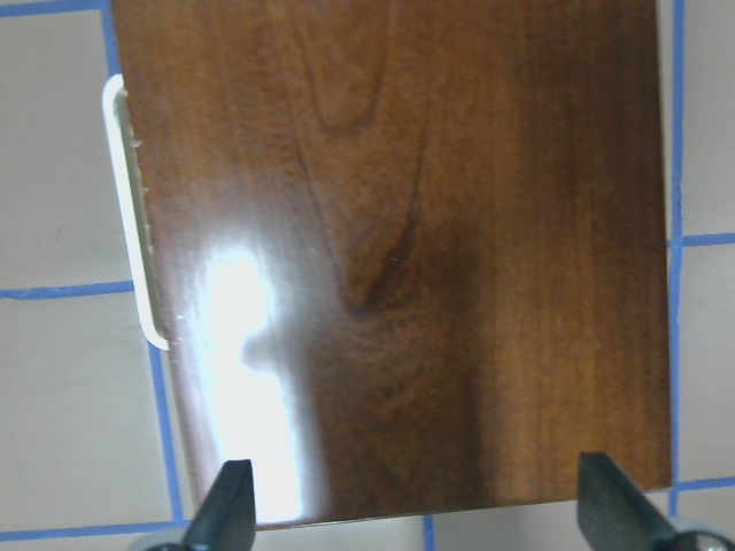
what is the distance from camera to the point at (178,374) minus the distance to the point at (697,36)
-0.182 m
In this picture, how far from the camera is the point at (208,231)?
0.266 m
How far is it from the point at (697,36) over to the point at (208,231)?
0.451 m
